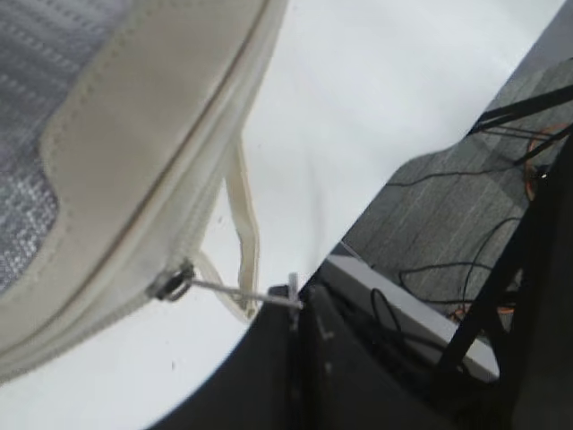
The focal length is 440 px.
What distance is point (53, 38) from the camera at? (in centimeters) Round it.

~23 centimeters

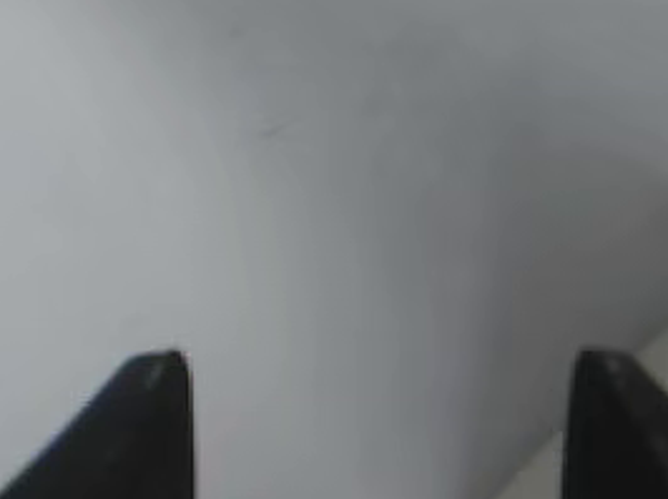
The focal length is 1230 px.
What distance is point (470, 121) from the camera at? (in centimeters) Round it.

~36 centimeters

